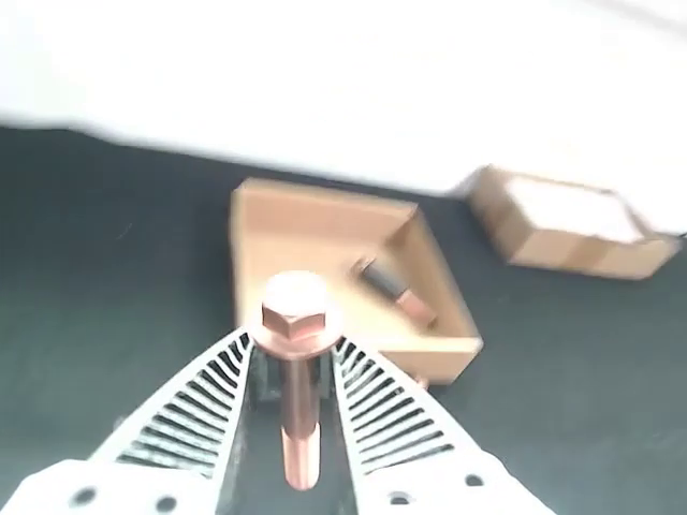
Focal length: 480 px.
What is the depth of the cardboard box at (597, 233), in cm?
51.9
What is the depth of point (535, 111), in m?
0.512
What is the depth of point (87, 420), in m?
0.251
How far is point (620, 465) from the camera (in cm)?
32.7
